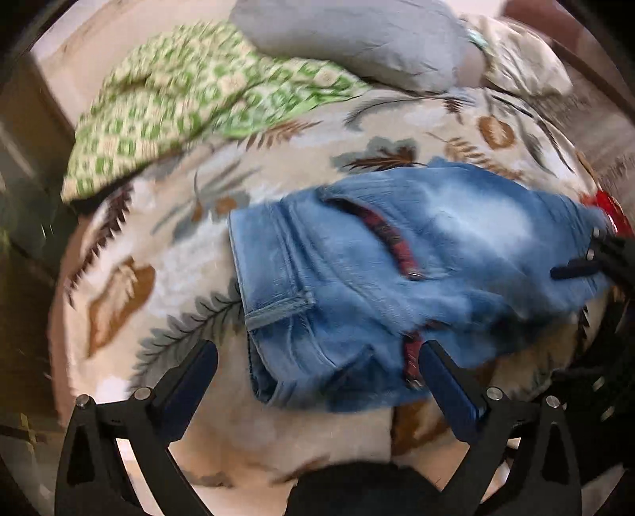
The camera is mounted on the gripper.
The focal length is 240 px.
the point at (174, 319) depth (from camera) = 224 mm
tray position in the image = tray not found
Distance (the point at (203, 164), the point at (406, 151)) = 320 mm
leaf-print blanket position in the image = (166, 258)
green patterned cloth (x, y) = (190, 91)
